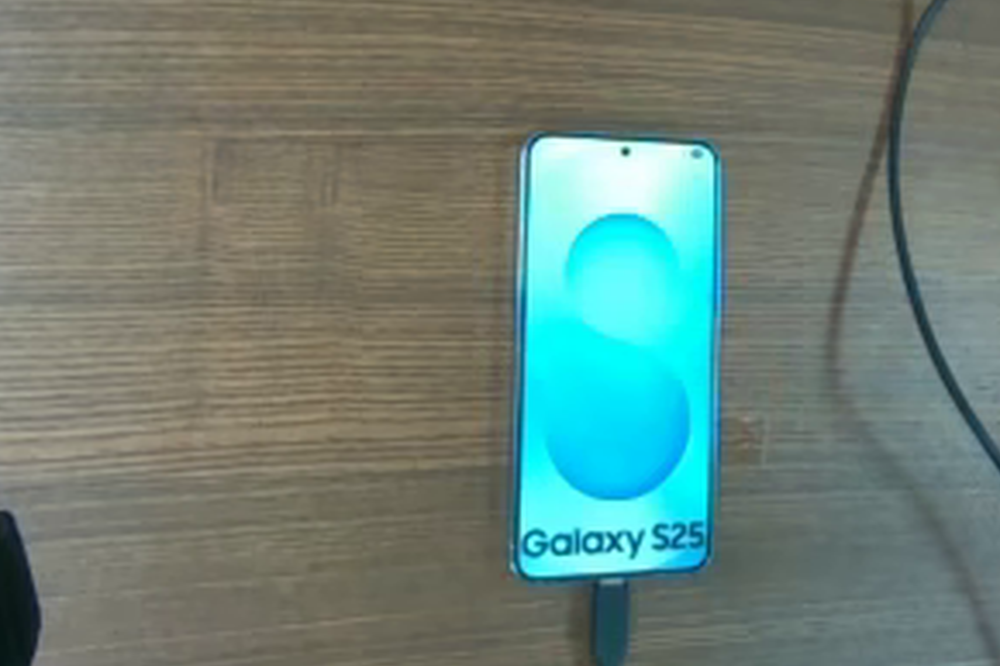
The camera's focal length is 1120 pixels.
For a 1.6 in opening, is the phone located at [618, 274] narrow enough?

No.

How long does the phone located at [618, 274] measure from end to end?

5.7 in.

